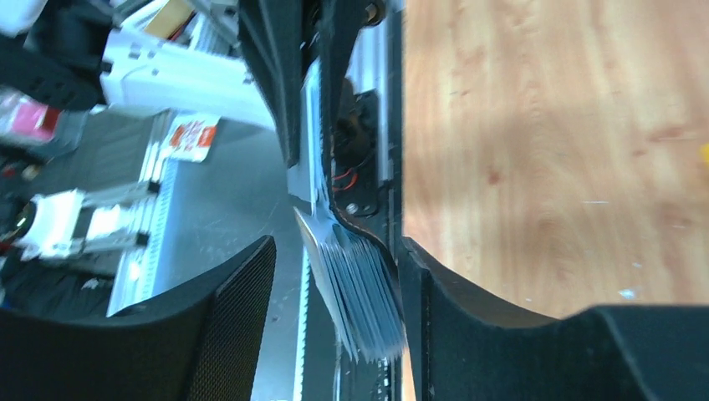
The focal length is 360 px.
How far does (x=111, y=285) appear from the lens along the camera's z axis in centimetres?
82.8

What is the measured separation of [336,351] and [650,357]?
460 mm

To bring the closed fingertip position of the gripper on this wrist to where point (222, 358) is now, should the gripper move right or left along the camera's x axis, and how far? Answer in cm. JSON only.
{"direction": "left", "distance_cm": 2.6}

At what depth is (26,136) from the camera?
9.243 feet

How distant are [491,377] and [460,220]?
39.3 cm

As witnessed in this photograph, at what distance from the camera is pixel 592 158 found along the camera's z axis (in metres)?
0.39

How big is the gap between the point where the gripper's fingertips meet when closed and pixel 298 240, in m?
0.40

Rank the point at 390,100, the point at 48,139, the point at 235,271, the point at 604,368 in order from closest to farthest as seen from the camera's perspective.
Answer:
1. the point at 604,368
2. the point at 235,271
3. the point at 390,100
4. the point at 48,139

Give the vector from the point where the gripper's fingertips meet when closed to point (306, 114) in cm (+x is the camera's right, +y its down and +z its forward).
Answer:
(-1.3, -5.6, 0.6)

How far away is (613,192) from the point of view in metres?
0.37

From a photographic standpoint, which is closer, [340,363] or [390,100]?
[340,363]

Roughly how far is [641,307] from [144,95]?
0.40 metres

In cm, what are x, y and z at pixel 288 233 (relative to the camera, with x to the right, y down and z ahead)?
(-9.6, 5.4, 54.8)

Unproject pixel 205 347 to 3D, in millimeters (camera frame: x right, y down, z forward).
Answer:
(-32, 33, 78)

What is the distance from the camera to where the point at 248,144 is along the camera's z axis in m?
0.66

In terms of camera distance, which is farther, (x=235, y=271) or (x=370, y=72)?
(x=370, y=72)

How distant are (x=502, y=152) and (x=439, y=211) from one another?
104 millimetres

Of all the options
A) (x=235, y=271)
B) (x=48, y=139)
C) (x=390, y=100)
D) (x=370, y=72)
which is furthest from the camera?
(x=48, y=139)

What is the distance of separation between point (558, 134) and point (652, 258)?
0.518ft

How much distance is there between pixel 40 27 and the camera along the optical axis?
0.993 feet

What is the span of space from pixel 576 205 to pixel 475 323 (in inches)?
15.25

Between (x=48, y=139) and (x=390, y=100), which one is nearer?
(x=390, y=100)

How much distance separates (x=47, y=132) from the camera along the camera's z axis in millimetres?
2862

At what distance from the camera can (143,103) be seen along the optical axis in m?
0.35

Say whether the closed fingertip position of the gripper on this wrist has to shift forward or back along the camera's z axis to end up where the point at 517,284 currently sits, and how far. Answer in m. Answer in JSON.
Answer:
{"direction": "forward", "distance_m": 0.234}

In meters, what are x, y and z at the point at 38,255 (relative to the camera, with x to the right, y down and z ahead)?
(-0.711, 0.129, 0.808)

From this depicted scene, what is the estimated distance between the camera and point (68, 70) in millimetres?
309
